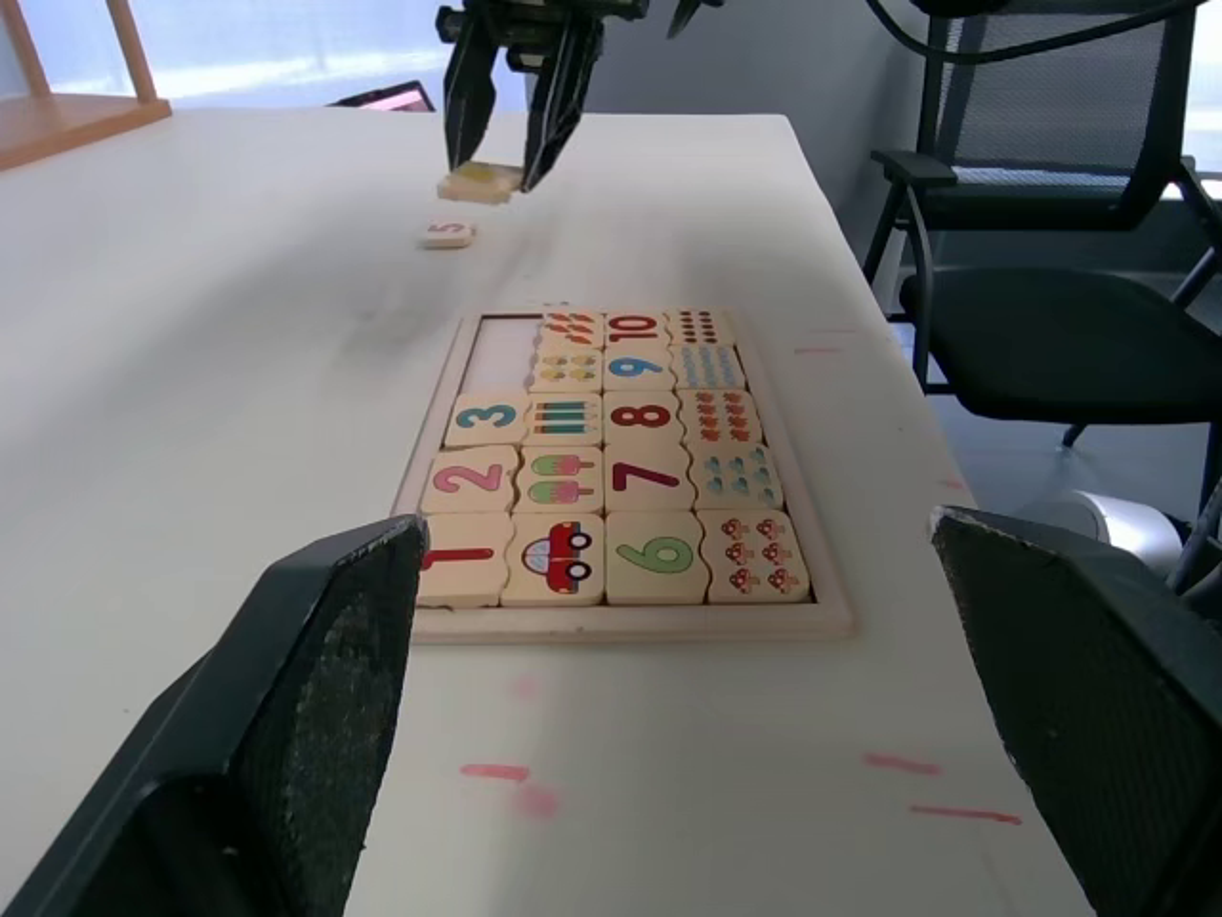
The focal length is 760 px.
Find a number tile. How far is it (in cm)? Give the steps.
Position in the image: (655, 564)
Edge pixels: (608, 558), (701, 558)
Apparent size = 701 - 608 = 93 px
Physical size: about 2.7 cm
Distance = focal length * physical size / apparent size = 760 * 2.7 / 93 = 22.1 cm
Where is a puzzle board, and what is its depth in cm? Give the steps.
Position in the image: (604, 482)
Edge pixels: (405, 475), (798, 470)
Apparent size = sqrt((798 - 405)^2 + (475 - 470)^2) = 393 px
Physical size: about 13.0 cm
Distance = focal length * physical size / apparent size = 760 * 13.0 / 393 = 25.1 cm
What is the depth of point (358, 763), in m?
0.08
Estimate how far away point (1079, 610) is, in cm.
7.2
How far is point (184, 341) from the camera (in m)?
0.33
